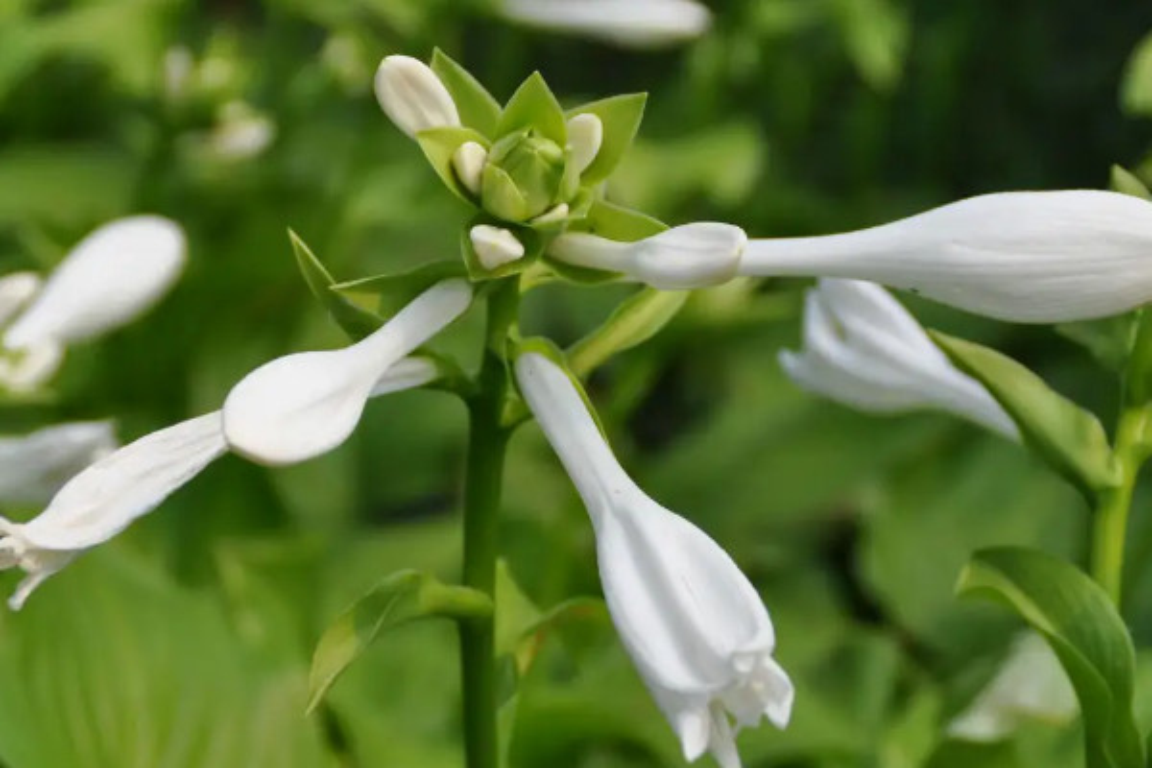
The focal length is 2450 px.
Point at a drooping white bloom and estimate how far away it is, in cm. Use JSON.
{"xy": [667, 588], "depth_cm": 39.2}
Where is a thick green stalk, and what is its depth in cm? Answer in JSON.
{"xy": [1118, 502], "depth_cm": 48.1}
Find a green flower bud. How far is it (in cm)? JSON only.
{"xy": [523, 177], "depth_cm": 42.9}
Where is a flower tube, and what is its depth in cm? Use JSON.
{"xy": [882, 360], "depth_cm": 53.0}
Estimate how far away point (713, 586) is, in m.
0.39
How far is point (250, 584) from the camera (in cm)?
70.3
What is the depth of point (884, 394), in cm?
53.6
